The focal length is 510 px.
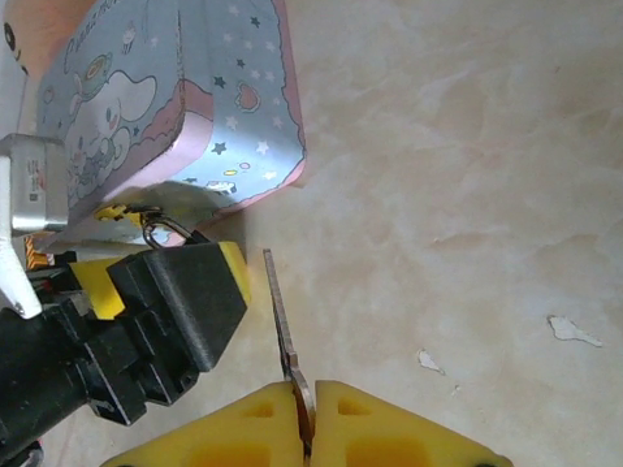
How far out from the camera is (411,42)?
0.220 m

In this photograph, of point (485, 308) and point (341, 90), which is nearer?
point (485, 308)

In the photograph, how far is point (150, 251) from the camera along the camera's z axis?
0.657 feet

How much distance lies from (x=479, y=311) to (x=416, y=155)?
68 millimetres

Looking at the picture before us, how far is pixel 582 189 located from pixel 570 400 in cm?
6.6

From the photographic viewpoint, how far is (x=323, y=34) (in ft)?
0.852

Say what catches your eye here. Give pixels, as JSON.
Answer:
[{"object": "key", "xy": [285, 323]}]

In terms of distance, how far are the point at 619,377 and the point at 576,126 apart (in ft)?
0.259

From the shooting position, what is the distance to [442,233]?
0.198 meters

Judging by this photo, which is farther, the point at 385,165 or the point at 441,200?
the point at 385,165

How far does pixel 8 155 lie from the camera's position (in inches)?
8.01

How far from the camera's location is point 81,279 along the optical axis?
22.8 centimetres

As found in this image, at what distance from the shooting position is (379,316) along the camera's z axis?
0.214 m

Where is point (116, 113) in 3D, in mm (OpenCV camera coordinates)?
(-94, -58, 242)

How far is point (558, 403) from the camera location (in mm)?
163

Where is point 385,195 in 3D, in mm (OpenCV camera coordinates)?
(32, -16, 220)

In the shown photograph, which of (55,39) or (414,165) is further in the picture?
(55,39)

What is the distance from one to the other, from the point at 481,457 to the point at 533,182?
5.13 inches
